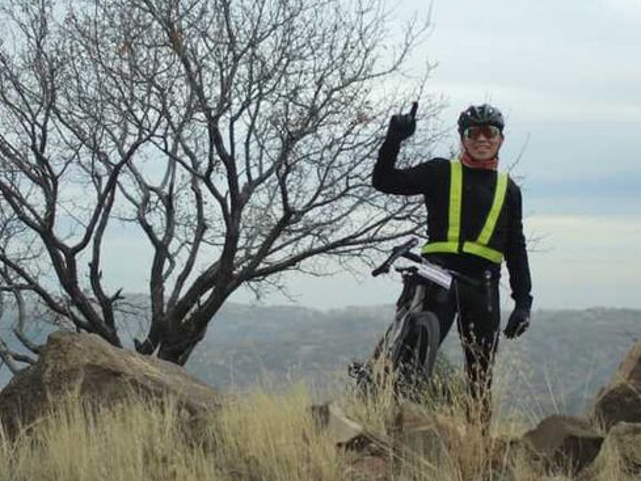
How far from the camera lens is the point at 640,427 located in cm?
627

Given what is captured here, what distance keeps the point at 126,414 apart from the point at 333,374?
80.4 inches

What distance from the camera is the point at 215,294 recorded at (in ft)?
51.2

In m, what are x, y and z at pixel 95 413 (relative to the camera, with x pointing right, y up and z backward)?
(-1.35, -1.04, -6.84)

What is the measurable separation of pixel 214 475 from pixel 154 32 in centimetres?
1049

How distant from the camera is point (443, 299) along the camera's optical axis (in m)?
7.56

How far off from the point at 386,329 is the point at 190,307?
816 centimetres

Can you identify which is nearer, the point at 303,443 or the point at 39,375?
the point at 303,443

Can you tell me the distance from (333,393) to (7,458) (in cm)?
264

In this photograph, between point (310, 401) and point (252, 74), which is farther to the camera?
point (252, 74)

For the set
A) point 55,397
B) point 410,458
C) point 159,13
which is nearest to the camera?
point 410,458

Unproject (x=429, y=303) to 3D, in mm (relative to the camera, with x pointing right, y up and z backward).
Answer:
(710, -410, -7587)

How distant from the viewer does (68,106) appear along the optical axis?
1498 cm

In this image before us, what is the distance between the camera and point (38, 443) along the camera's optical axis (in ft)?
20.5

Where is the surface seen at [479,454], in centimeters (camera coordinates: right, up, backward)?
(81, -109, -601)

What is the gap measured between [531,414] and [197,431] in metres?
2.13

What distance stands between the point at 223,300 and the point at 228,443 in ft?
31.2

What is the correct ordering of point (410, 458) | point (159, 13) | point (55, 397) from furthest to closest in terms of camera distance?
point (159, 13) → point (55, 397) → point (410, 458)

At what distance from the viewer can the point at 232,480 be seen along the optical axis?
223 inches

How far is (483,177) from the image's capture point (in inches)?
304

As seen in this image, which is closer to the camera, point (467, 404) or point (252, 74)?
point (467, 404)

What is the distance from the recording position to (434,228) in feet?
25.4

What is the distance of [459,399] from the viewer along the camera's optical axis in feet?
22.9
